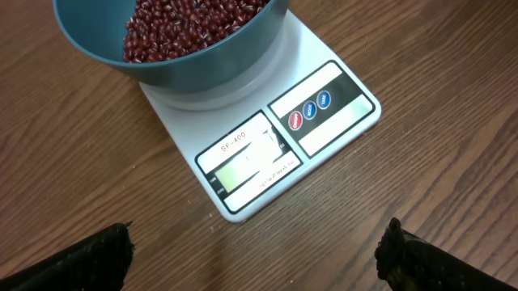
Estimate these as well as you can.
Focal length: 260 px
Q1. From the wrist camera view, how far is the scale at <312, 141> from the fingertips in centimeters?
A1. About 12.3cm

